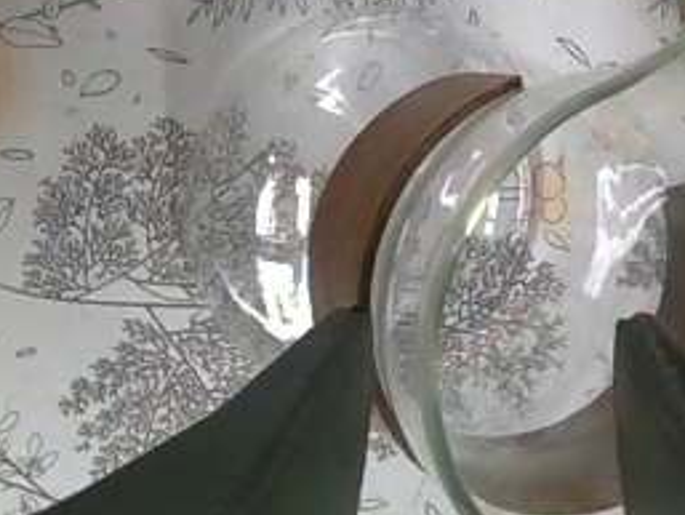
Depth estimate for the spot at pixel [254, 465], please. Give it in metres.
I'd estimate 0.096 metres.

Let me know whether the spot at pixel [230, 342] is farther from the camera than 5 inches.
yes

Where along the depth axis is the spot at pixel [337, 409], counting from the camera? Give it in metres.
The spot at pixel [337, 409] sits about 0.122 metres away.

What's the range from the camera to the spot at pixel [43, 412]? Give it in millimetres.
Depth: 258 millimetres.

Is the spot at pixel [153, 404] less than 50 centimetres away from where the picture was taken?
yes

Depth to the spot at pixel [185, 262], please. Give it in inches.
10.3 inches or so.

